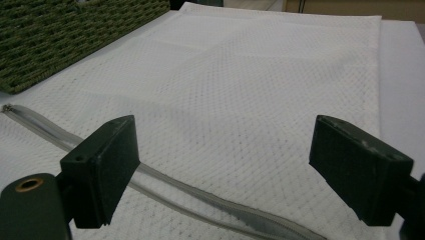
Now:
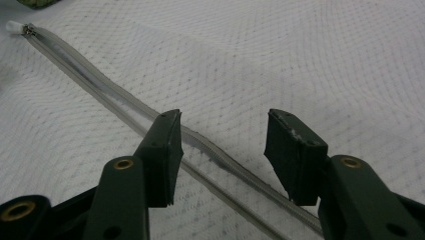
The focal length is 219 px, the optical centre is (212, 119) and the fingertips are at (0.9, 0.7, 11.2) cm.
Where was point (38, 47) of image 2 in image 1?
[13, 118]
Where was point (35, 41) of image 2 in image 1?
[12, 114]
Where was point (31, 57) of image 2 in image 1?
[8, 125]
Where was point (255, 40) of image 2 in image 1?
[167, 91]
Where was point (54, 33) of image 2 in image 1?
[26, 107]
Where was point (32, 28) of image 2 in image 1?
[10, 106]
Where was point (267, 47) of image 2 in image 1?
[176, 94]
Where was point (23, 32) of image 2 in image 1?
[3, 110]
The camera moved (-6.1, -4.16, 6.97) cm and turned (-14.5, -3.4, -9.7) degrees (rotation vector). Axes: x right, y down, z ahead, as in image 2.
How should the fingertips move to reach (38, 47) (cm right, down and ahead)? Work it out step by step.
Match in image 1: (13, 118)
Lens distortion: small
With the camera's turn undone = (13, 118) rotated by (14.5, 3.4, 9.7) degrees = (34, 30)
Disparity in y = 30 - 47 = -17 px
Pixels from centre = 30 - 119 = -89 px
Depth = (focal length × move down - pixels from centre × move ahead) / disparity = (219 × (-4.16) - (-89) × 6.97) / (-17) = (-911.04 - (-620.33)) / (-17) = -290.71 / (-17) = 17.1 cm
Right of the camera = (x - centre x) × depth / focal length = (38 - 212) × 17.1 / 219 = -13.6 cm
Down from the camera = (y - centre y) × depth / focal length = (47 - 119) × 17.1 / 219 = -5.6 cm
From the fingertips = (right, down, depth) - fingertips = (-13.6, -5.6, 17.1) - (0.9, 0.7, 11.2) = (-14.5, -6.3, 5.9) cm
Between the fingers? no
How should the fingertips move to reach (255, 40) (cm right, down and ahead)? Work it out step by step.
Match in image 1: (167, 91)
Lens distortion: small
With the camera's turn undone = (167, 91) rotated by (14.5, 3.4, 9.7) degrees = (188, 26)
Disparity in x = 188 - 255 = -67 px
Pixels from centre = 188 - 212 = -24 px
Depth = (focal length × move right - pixels from centre × move ahead) / disparity = (219 × (-6.1) - (-24) × 6.97) / (-67) = (-1335.9 - (-167.28)) / (-67) = -1168.62 / (-67) = 17.4 cm
Right of the camera = (x - centre x) × depth / focal length = (255 - 212) × 17.4 / 219 = 3.4 cm
Down from the camera = (y - centre y) × depth / focal length = (40 - 119) × 17.4 / 219 = -6.3 cm
From the fingertips = (right, down, depth) - fingertips = (3.4, -6.3, 17.4) - (0.9, 0.7, 11.2) = (2.5, -7.0, 6.2) cm
Between the fingers? no
